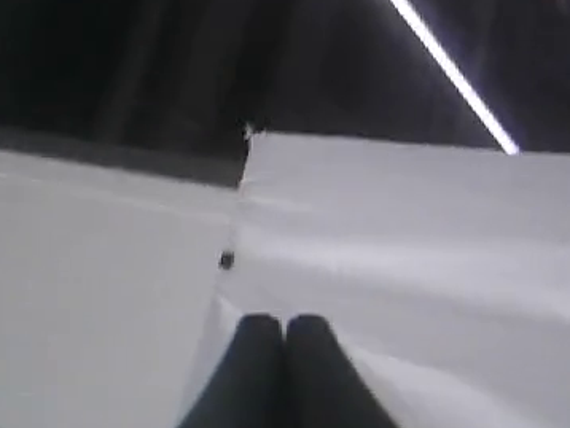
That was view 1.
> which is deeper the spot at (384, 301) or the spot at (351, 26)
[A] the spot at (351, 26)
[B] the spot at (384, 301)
A
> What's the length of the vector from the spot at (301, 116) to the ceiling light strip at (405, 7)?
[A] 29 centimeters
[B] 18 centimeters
B
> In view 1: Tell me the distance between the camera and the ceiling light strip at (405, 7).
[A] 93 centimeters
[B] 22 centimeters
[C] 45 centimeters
A
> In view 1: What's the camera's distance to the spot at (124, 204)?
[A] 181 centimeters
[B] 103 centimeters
B
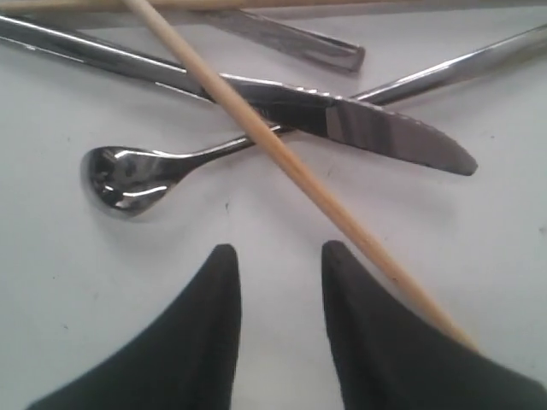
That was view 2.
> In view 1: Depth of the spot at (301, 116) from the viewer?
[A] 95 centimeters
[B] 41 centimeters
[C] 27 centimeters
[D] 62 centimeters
A
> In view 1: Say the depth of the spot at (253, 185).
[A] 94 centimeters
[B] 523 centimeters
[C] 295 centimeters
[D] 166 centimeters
A
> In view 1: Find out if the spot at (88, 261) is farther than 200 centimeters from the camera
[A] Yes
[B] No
B
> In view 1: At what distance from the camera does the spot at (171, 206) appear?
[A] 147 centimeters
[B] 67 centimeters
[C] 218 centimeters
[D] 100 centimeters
D
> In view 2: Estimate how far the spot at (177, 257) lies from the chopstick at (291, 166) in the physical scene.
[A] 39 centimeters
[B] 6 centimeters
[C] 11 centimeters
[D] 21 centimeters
B
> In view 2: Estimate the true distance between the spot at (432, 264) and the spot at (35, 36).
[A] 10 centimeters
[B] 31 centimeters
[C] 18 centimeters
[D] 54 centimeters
C
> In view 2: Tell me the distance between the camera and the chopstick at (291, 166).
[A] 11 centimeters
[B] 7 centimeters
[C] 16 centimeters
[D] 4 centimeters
C
